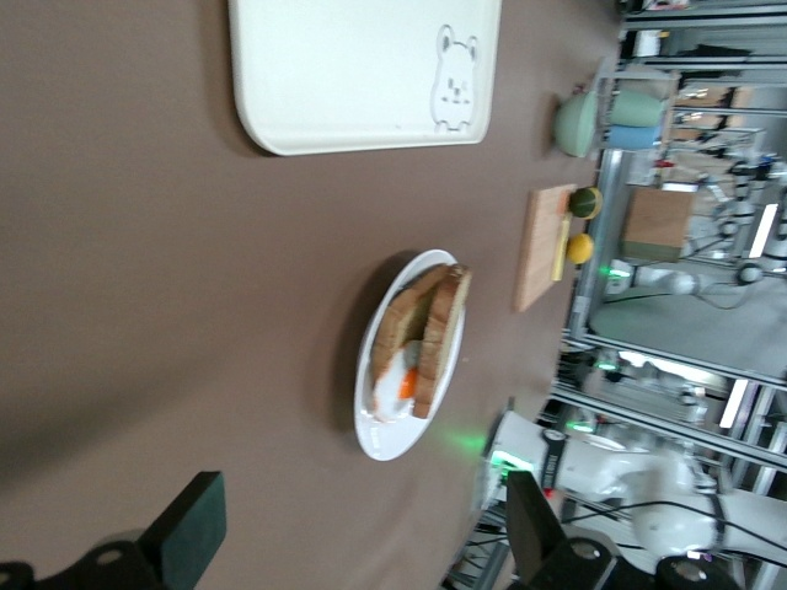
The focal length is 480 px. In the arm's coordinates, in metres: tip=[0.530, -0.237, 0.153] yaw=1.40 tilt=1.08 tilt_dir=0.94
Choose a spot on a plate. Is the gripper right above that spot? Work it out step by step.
Plate: pixel (386, 441)
Where the gripper would land: (104, 355)
Error right in the image ~ 0.216 m
Error up in the image ~ -0.232 m
Image right, in the arm's axes = (cos(yaw), sin(yaw)) = (cos(1.40), sin(1.40)) = (0.170, 0.985)
Image up, in the arm's axes = (-sin(yaw), cos(yaw)) = (-0.985, 0.170)
Move = error right * image right + error up * image up = 0.216 * (0.170, 0.985) + (-0.232) * (-0.985, 0.170) = (0.265, 0.173) m
Goal = tip + move = (0.530, -0.237) + (0.265, 0.173) = (0.795, -0.064) m
Length of the move = sqrt(0.265**2 + 0.173**2) = 0.316 m
Lined up (within 0.02 m)? 0.316 >= 0.02, so no
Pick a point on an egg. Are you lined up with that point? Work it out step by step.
Egg: pixel (395, 387)
Where the gripper would land: (104, 355)
Error right in the image ~ 0.217 m
Error up in the image ~ -0.157 m
Image right, in the arm's axes = (cos(yaw), sin(yaw)) = (cos(1.40), sin(1.40)) = (0.170, 0.985)
Image up, in the arm's axes = (-sin(yaw), cos(yaw)) = (-0.985, 0.170)
Move = error right * image right + error up * image up = 0.217 * (0.170, 0.985) + (-0.157) * (-0.985, 0.170) = (0.192, 0.187) m
Goal = tip + move = (0.530, -0.237) + (0.192, 0.187) = (0.722, -0.050) m
Length of the move = sqrt(0.192**2 + 0.187**2) = 0.268 m
Lined up (within 0.02 m)? 0.268 >= 0.02, so no
